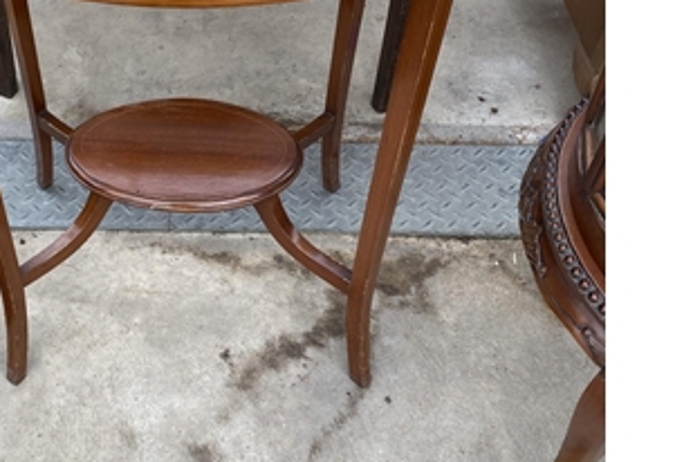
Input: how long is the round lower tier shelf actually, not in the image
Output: ~30 cm.
